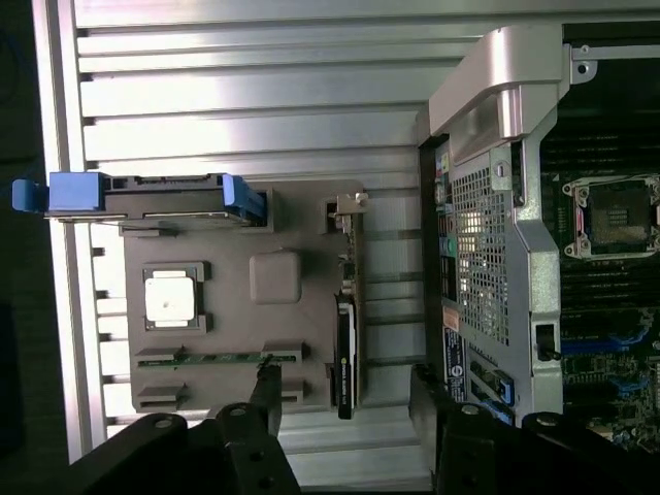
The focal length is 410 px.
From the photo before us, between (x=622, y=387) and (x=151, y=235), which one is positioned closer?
(x=151, y=235)

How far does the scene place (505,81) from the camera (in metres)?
0.212

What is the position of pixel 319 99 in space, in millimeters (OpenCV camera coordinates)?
(-9, -141, 375)

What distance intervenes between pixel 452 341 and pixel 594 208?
6.94 inches

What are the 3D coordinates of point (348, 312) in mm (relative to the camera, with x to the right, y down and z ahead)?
(14, 45, 301)

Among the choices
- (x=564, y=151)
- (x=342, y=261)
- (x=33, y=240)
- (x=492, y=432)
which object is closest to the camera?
(x=492, y=432)

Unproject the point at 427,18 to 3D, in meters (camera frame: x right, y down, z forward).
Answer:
(0.091, -0.218, 0.374)

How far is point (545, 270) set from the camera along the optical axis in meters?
0.214

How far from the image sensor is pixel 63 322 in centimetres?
37.4

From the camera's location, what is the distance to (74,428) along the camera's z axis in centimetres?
37.8

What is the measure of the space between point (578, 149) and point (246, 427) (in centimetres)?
38.6

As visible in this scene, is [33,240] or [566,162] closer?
[566,162]

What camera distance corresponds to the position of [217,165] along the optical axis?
375 mm

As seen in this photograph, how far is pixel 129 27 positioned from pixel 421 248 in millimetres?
339

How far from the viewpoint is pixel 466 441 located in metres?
0.089

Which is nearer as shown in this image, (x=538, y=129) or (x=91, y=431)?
(x=538, y=129)

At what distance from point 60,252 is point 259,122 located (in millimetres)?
220

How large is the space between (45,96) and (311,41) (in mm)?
252

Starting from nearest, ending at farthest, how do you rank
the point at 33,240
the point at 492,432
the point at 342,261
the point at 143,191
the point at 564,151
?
the point at 492,432, the point at 143,191, the point at 342,261, the point at 564,151, the point at 33,240

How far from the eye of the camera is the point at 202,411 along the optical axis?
376 mm

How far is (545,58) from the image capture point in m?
0.210

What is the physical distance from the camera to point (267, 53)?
0.373 meters

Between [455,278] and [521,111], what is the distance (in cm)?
15.2
